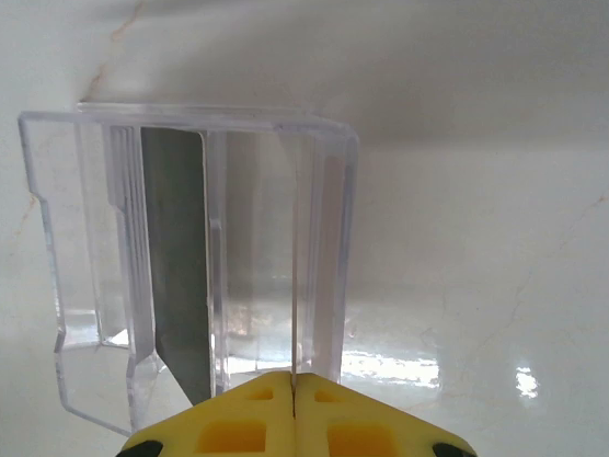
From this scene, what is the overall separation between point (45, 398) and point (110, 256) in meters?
0.097

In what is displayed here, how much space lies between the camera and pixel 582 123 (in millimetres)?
135

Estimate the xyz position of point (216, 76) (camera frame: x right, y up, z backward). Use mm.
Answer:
(-32, 54, -154)

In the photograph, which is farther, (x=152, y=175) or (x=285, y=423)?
(x=152, y=175)

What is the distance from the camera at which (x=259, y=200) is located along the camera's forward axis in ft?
0.506

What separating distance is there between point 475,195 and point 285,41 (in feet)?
0.271

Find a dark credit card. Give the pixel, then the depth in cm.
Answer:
[174, 262], 16.0 cm

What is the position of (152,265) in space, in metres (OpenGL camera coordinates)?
(-0.058, -0.014, -0.163)

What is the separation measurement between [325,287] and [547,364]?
8.4 cm

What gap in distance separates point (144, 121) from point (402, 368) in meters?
0.133

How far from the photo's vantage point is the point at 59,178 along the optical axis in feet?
0.583

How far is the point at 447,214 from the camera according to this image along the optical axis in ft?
0.491

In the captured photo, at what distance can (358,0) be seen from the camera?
139 millimetres

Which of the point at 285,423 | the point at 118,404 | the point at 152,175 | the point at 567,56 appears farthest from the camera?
the point at 118,404

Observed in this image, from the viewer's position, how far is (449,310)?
0.158 m

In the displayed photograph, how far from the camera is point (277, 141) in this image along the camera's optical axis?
0.149 m

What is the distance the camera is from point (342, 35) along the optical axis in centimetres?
14.2

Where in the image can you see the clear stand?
(75, 252)

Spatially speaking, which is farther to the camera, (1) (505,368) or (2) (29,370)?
(2) (29,370)
